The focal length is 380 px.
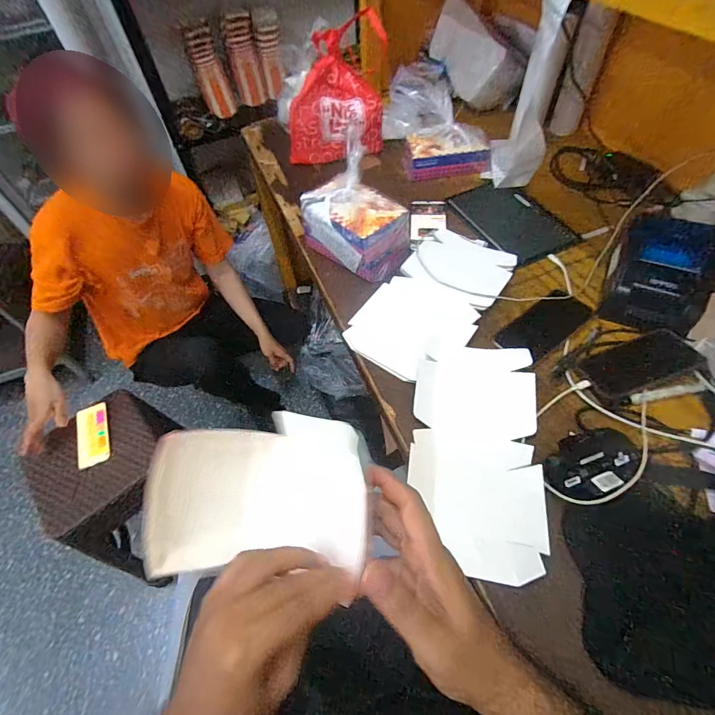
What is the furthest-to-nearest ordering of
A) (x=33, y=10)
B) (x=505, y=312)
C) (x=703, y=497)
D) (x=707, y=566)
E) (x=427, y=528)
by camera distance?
1. (x=33, y=10)
2. (x=505, y=312)
3. (x=703, y=497)
4. (x=707, y=566)
5. (x=427, y=528)

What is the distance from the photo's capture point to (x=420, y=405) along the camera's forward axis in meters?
0.565

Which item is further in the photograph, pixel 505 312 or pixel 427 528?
pixel 505 312

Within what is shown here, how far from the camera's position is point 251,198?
1.784 metres

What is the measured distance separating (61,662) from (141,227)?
1.246m

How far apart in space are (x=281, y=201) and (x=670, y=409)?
82.8cm

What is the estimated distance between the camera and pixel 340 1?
4.701 ft

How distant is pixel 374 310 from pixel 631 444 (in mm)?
417

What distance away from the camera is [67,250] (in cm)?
89.0

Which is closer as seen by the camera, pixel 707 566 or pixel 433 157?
pixel 707 566

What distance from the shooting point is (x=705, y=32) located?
0.396 m

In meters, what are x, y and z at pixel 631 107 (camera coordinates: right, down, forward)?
(0.577, -0.528, 0.824)

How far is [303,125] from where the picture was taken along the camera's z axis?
0.876 meters

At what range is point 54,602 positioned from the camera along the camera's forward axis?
1127mm

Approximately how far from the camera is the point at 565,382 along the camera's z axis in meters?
0.581

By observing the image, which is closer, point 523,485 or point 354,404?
point 523,485

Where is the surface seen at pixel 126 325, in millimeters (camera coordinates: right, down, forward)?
(-690, -96, 1102)

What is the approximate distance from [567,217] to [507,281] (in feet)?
0.883

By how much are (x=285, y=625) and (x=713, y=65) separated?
107.2cm

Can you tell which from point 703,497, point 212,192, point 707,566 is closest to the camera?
point 707,566

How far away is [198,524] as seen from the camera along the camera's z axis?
0.363 meters

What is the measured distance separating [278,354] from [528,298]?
86.3cm

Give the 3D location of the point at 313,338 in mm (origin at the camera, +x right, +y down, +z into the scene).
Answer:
(-163, -69, 1361)
